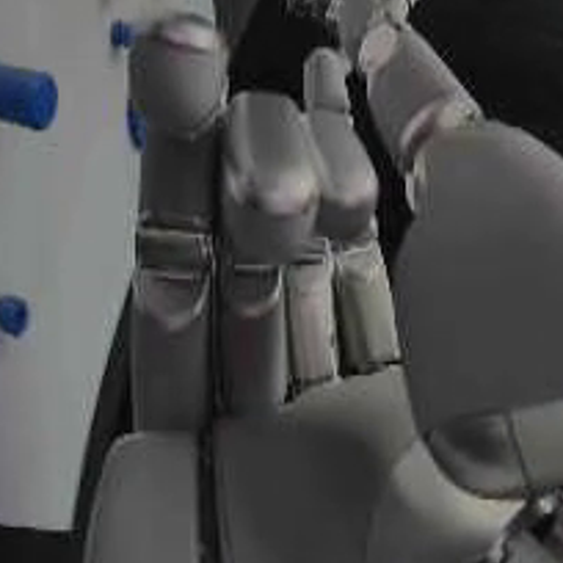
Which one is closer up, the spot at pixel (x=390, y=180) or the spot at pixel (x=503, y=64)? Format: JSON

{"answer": "spot at pixel (x=390, y=180)"}

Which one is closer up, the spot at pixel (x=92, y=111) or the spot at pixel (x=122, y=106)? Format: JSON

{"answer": "spot at pixel (x=92, y=111)"}

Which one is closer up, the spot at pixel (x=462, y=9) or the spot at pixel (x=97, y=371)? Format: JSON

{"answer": "spot at pixel (x=97, y=371)"}

